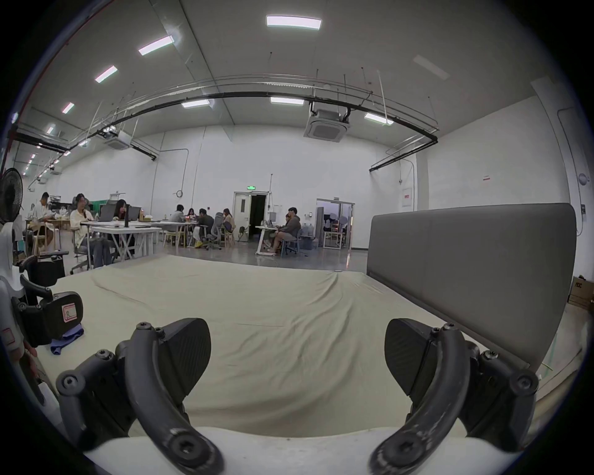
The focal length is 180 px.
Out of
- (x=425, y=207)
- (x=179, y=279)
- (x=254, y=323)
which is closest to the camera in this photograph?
(x=254, y=323)

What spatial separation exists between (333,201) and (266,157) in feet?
11.46

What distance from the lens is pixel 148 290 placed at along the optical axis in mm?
627

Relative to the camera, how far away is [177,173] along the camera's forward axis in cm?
657.7

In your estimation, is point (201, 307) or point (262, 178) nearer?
point (201, 307)

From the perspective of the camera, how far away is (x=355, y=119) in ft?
18.92

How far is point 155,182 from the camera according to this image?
21.208 feet

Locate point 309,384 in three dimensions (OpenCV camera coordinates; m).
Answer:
(0.028, 0.338, 0.311)

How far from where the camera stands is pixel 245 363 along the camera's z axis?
36.3cm

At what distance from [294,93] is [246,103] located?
2.04 meters

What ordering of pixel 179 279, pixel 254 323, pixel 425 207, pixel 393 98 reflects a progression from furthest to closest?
pixel 425 207, pixel 393 98, pixel 179 279, pixel 254 323

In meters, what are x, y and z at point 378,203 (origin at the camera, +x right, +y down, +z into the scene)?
(3.818, -1.597, 7.538)

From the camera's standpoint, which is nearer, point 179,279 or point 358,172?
point 179,279

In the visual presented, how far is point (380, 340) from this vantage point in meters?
0.48

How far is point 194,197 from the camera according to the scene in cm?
675.8

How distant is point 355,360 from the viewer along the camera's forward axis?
394 mm

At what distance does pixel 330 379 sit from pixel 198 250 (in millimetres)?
4830

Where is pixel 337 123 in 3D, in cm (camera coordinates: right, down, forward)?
(96.1, -266.1, 349.3)

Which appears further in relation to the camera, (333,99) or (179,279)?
(333,99)

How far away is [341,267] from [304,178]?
177.03 inches

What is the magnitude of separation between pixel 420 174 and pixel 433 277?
26.361 feet

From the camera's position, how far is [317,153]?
7140mm

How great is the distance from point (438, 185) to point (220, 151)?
9.68m
